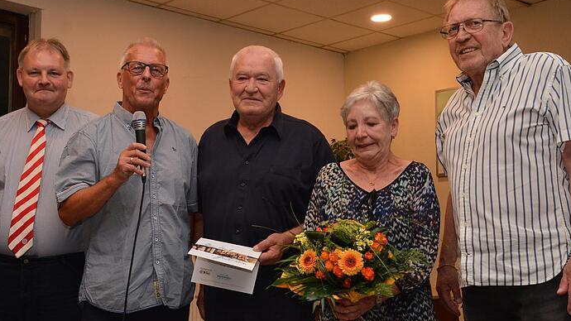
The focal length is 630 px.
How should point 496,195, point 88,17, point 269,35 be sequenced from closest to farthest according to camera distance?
point 496,195 < point 88,17 < point 269,35

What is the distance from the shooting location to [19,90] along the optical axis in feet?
15.9

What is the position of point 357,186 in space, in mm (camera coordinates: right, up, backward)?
(248, -90, -2185)

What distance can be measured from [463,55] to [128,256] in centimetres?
136

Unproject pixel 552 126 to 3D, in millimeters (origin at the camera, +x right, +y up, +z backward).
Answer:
(822, 103, -1953)

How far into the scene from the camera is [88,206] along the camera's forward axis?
217 cm

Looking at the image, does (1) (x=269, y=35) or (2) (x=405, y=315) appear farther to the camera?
(1) (x=269, y=35)

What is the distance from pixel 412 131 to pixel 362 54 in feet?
3.74

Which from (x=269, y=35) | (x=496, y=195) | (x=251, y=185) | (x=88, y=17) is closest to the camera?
(x=496, y=195)

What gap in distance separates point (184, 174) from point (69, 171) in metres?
0.43

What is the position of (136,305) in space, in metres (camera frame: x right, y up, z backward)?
(-0.52, -0.51, -2.20)

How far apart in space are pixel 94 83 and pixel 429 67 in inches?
128

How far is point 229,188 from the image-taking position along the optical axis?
7.80 ft

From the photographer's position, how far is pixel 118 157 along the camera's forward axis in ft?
7.43

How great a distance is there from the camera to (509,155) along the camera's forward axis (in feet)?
6.46

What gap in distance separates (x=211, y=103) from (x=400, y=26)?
6.49ft

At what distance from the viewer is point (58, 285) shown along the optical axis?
2472 mm

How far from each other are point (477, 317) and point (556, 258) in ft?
1.10

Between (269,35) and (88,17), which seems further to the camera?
(269,35)

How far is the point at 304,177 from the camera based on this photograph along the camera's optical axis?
2403mm

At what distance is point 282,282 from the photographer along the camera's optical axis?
2.03m

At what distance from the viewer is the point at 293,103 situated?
21.6 feet

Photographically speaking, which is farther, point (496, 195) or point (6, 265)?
point (6, 265)
